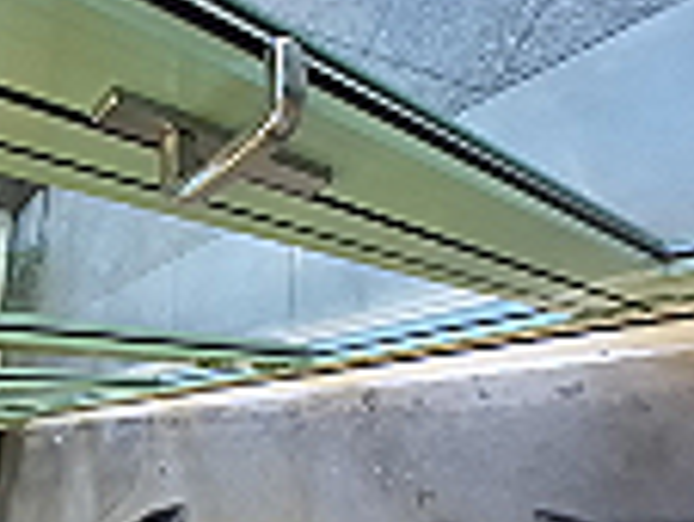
Q1. how far the surface at (316, 322) from the surface at (506, 426)
A1. 74.5 centimeters

Q2. I'm trying to figure out if the surface at (445, 175) or the metal lever handle @ (273, 125) is closer to the camera. Which?
A2. the metal lever handle @ (273, 125)

Q3. How far does the surface at (506, 426) lie from the point of view of this shot?
A3. 132.5 centimeters

Q4. How much distance separates the camera from the surface at (261, 205)?
A4. 50.1 centimeters

Q5. From the camera, how far is the surface at (316, 322)?
A5. 187.4 centimeters

Q6. Find the distance between the surface at (555, 254) and the metal lever handle @ (273, 125).
A6. 56.0 centimeters

Q7. Quick one: depth of the surface at (555, 254)?
A7. 74.5 centimeters

